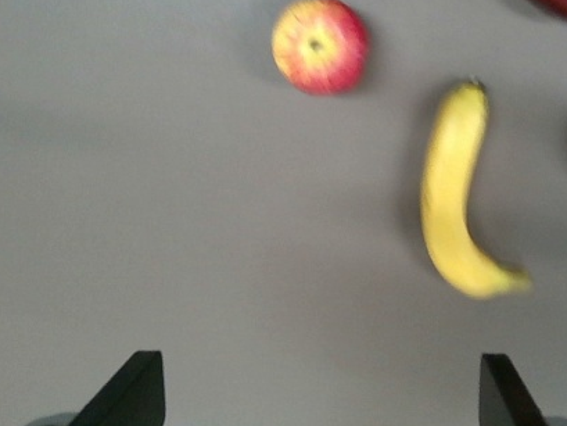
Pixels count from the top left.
The separation between the fingertips and the banana at column 458, row 194 measures 29 centimeters.
The straight-line distance between the gripper tips and the apple at column 319, row 46 is 27 centimeters.
